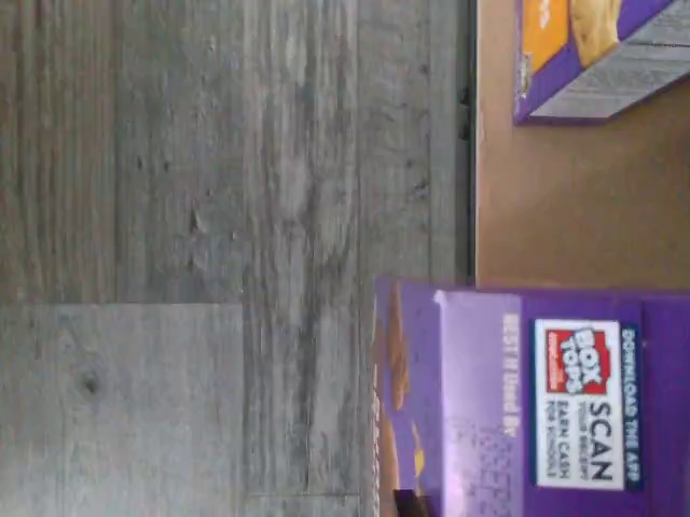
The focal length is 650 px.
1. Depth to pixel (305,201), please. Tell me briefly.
Measured from the camera, pixel (305,201) is 42.3 centimetres away.
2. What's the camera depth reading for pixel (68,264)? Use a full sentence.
The distance between the camera and pixel (68,264) comes out to 41.5 centimetres.
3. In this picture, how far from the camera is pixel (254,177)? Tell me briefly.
The photo places pixel (254,177) at a depth of 42.1 centimetres.
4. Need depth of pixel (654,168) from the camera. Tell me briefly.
Measured from the camera, pixel (654,168) is 36.4 centimetres away.
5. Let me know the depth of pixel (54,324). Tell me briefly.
Pixel (54,324) is at a depth of 41.4 centimetres.
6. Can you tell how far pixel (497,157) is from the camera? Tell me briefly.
Looking through the camera, pixel (497,157) is about 36.1 centimetres away.
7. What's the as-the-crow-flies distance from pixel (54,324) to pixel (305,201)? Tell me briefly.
From pixel (54,324) to pixel (305,201) it is 17.7 centimetres.
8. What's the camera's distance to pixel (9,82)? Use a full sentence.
In this image, the depth of pixel (9,82) is roughly 41.3 centimetres.
